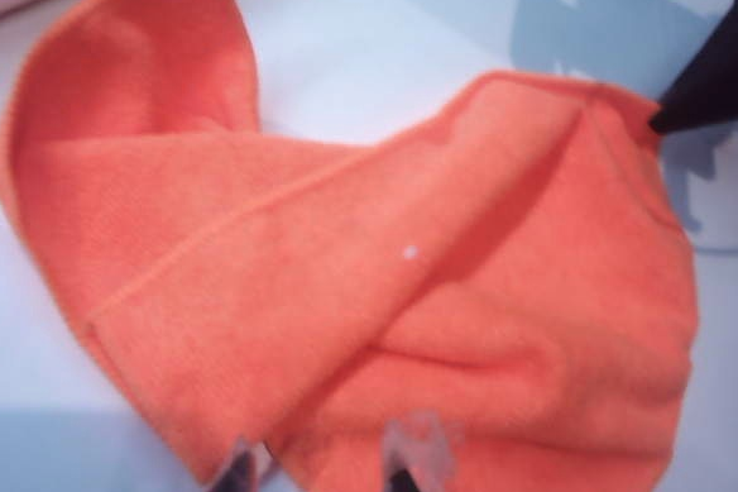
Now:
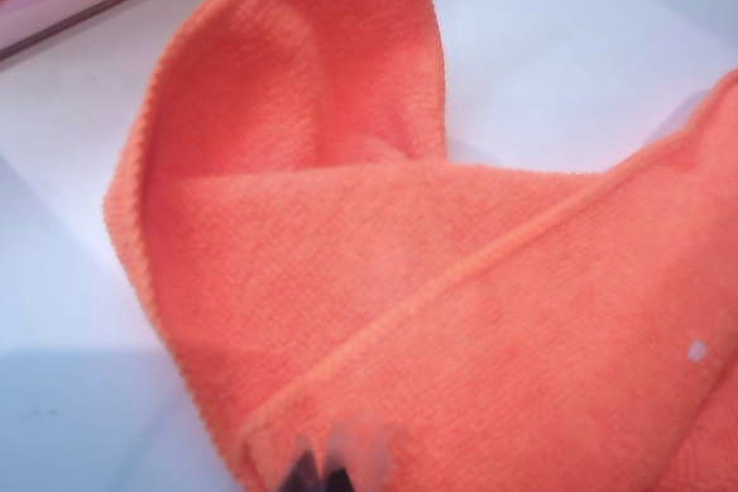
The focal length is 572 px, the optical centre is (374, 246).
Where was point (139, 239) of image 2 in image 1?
[11, 182]
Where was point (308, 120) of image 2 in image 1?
[147, 102]
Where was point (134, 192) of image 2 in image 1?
[7, 146]
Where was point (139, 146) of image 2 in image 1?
[11, 114]
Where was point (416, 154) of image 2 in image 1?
[234, 128]
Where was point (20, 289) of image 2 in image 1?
out of view
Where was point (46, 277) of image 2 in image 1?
out of view
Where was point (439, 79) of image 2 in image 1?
[250, 76]
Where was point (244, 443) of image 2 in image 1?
[90, 323]
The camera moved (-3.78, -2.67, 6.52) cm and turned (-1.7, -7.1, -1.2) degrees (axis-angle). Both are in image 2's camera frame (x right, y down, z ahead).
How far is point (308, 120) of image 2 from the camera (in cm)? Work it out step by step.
Same point in image 1: (147, 102)
Lens distortion: small
Corrected for the turn = (147, 102) rotated by (1.7, 7.1, 1.2) degrees = (227, 86)
Disparity in x = 227 - 308 = -81 px
Pixels from centre = 227 - 374 = -147 px
Depth = (focal length × move right - pixels from centre × move ahead) / disparity = (572 × (-3.78) - (-147) × 6.52) / (-81) = (-2162.16 - (-958.44)) / (-81) = -1203.72 / (-81) = 14.9 cm
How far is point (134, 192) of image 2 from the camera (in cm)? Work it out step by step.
Same point in image 1: (7, 146)
Lens distortion: small
Corrected for the turn = (7, 146) rotated by (1.7, 7.1, 1.2) degrees = (101, 129)
Disparity in y = 129 - 192 = -63 px
Pixels from centre = 129 - 246 = -117 px
Depth = (focal length × move down - pixels from centre × move ahead) / disparity = (572 × (-2.67) - (-117) × 6.52) / (-63) = (-1527.24 - (-762.84)) / (-63) = -764.4 / (-63) = 12.1 cm
